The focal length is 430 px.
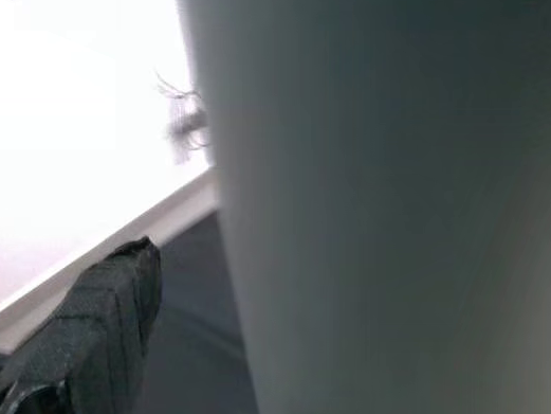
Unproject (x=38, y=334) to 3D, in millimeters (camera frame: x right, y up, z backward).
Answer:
(-39, -21, -69)

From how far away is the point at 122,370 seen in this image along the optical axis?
2.80 inches

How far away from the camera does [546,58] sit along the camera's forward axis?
0.051m

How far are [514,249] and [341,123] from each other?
35mm

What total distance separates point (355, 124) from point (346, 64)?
11 millimetres

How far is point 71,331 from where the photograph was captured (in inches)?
2.60

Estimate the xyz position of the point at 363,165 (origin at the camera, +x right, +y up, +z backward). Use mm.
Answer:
(9, 4, -43)

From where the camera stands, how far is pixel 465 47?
5.2 cm

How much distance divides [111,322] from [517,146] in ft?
0.215

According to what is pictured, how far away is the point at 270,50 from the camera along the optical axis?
60 millimetres

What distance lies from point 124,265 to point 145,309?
0.035 feet

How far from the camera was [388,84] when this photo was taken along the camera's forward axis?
4.5 cm

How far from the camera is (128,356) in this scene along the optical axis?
0.073 meters

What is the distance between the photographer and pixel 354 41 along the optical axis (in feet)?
0.181

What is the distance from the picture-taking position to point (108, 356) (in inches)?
2.66

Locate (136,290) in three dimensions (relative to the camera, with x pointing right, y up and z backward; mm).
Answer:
(-27, -16, -83)
